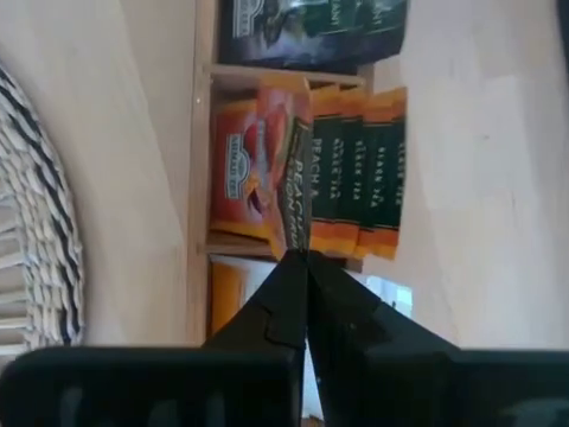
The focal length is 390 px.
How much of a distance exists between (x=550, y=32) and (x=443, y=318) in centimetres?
17.9

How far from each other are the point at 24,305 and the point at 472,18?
29.7cm

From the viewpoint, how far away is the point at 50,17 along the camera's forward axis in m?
0.192

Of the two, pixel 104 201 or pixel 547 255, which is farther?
pixel 547 255

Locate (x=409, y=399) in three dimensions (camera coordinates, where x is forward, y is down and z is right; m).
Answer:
(0.049, 0.023, 0.015)

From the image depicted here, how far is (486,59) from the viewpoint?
0.230 meters

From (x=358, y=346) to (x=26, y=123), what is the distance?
20.5 cm

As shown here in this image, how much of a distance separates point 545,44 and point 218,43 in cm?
19.2

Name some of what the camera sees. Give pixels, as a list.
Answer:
- orange sachet [264, 178]

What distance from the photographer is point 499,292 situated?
9.49 inches

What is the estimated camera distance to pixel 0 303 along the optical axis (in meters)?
0.195

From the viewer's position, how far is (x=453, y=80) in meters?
0.228

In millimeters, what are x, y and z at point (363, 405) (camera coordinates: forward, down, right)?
(63, 31, 13)

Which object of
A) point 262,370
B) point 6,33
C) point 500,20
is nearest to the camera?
point 262,370

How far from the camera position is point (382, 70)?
0.725 feet

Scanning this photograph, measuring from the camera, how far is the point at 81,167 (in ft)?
0.652

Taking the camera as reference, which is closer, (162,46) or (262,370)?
(262,370)

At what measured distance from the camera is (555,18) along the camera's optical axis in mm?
233
